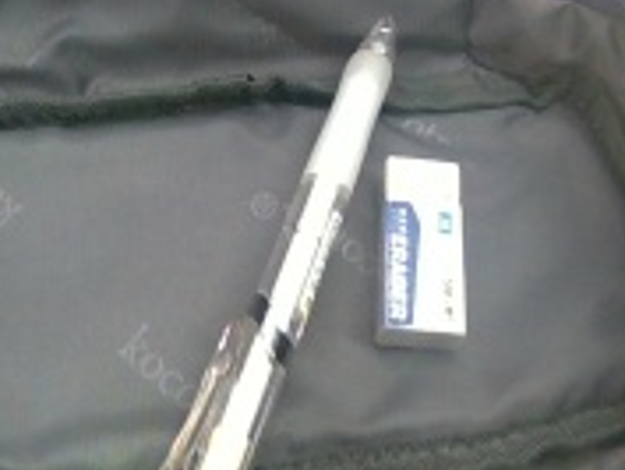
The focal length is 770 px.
Between the spot at pixel column 347, row 436 and the spot at pixel column 577, row 8, the more distant from the lens is the spot at pixel column 577, row 8.
The white eraser at column 421, row 252 is at a depth of 0.167 m.
The segment joining the white eraser at column 421, row 252 and the spot at pixel column 347, row 436 has a length of 0.042 m.
Depth-wise, of the spot at pixel column 188, row 128 and the spot at pixel column 598, row 454, the nearer is the spot at pixel column 598, row 454.
